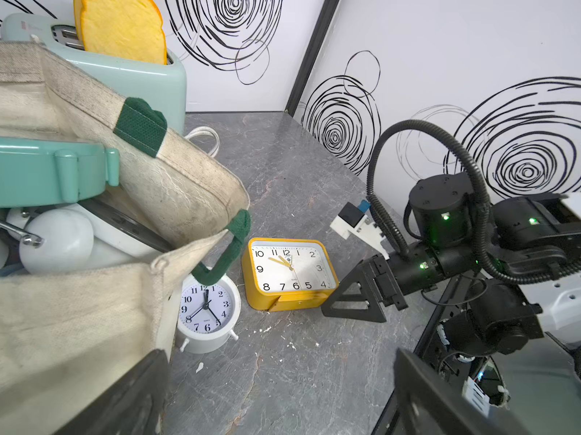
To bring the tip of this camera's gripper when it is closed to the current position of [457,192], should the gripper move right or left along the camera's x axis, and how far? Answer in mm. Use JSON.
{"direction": "right", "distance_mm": 179}

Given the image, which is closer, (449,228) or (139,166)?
(139,166)

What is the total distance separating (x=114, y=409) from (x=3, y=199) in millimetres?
160

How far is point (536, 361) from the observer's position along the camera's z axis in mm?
527

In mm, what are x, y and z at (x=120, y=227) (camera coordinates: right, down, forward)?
(-142, 8, 197)

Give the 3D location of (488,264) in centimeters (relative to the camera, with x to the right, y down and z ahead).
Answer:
(22.0, 4.9, 27.8)

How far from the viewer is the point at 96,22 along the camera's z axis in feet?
1.06

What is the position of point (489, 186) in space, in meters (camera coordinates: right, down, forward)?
(0.485, -0.070, 0.614)

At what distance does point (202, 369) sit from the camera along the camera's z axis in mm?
281

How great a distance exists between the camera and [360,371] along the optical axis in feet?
1.18

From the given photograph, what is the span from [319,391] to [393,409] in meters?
0.12

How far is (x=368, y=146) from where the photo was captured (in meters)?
0.79

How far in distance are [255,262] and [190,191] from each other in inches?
6.66

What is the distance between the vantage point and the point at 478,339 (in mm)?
403

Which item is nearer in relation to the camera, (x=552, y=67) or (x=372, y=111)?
(x=552, y=67)

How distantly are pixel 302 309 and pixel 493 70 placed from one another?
640 mm

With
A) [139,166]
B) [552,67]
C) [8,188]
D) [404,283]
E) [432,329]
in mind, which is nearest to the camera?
[8,188]

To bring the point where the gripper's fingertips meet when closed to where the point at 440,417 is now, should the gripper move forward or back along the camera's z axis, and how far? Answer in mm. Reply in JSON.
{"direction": "back", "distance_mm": 26}

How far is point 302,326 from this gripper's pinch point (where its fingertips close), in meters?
0.29

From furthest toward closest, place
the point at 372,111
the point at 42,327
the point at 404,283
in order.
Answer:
the point at 372,111 → the point at 404,283 → the point at 42,327

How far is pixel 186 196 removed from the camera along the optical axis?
0.25 m

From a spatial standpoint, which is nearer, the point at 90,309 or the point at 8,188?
the point at 90,309

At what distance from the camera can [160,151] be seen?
8.94 inches

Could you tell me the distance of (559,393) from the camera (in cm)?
49.1

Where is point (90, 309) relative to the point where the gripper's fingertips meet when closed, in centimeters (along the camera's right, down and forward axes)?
(-8.5, -1.3, 0.9)

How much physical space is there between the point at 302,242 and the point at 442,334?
11.63 inches

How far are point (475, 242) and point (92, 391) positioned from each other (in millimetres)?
343
